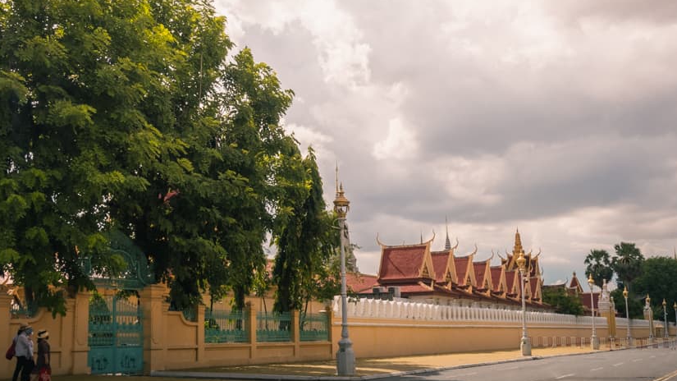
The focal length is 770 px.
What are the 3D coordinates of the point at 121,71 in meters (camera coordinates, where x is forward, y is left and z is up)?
(22.08, 6.10, 3.36)

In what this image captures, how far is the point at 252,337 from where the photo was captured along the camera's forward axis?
32380 mm

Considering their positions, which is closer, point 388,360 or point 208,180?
point 208,180

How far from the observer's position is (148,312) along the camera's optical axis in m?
27.3

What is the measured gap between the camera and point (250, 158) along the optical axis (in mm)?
28857

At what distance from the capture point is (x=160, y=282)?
92.5 ft

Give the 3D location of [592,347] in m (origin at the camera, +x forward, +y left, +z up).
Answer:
(65.55, -22.08, -13.66)

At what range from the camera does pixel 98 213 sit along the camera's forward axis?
81.9ft

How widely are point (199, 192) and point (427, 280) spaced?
47.3 metres

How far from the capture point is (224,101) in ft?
99.5

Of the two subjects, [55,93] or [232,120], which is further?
[232,120]

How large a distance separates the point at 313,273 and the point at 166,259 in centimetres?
805

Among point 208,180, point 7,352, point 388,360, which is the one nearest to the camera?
point 7,352

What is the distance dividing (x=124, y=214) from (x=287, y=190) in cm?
635

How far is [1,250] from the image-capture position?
20.1 m

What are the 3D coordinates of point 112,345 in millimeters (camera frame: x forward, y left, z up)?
(26255, 7363, -5057)

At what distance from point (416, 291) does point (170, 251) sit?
42732 millimetres

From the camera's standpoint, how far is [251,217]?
29.0 meters

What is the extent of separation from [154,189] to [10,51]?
24.9 feet

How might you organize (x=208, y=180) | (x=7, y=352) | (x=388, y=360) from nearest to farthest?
(x=7, y=352)
(x=208, y=180)
(x=388, y=360)

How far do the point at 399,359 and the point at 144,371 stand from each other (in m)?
16.5

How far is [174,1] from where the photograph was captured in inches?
1179

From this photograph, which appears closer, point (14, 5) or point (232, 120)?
point (14, 5)
